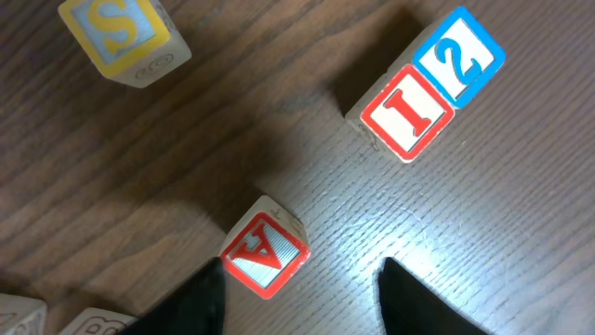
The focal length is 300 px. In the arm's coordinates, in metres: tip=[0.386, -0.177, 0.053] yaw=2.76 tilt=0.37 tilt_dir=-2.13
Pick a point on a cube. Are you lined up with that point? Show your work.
Cube: pixel (23, 311)
Going straight down, the gripper lands at: (292, 243)
Error right in the picture ≈ -0.126 m
Error up in the picture ≈ -0.039 m
Picture right, in the arm's axes = (cos(yaw), sin(yaw)) = (cos(2.76), sin(2.76)) = (-0.928, 0.372)
Picture up, in the arm's axes = (-sin(yaw), cos(yaw)) = (-0.372, -0.928)
Move = error right × picture right + error up × picture up = -0.126 × (-0.928, 0.372) + (-0.039) × (-0.372, -0.928) = (0.131, -0.011) m
Target = tip + move = (0.386, -0.177) + (0.131, -0.011) = (0.517, -0.188) m
Length of the move = √(0.131² + (-0.011)²) = 0.131 m
Lined up (within 0.02 m)? 0.131 ≥ 0.02, so no
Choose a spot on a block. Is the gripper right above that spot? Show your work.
Block: pixel (125, 32)
Going straight down, the gripper lands at: (292, 243)
Error right in the picture ≈ -0.062 m
Error up in the picture ≈ 0.082 m
Picture right, in the arm's axes = (cos(yaw), sin(yaw)) = (cos(2.76), sin(2.76)) = (-0.928, 0.372)
Picture up, in the arm's axes = (-sin(yaw), cos(yaw)) = (-0.372, -0.928)
Move = error right × picture right + error up × picture up = -0.062 × (-0.928, 0.372) + 0.082 × (-0.372, -0.928) = (0.027, -0.099) m
Target = tip + move = (0.386, -0.177) + (0.027, -0.099) = (0.413, -0.276) m
Length of the move = √(0.027² + (-0.099)²) = 0.103 m
Lined up (within 0.02 m)? 0.103 ≥ 0.02, so no
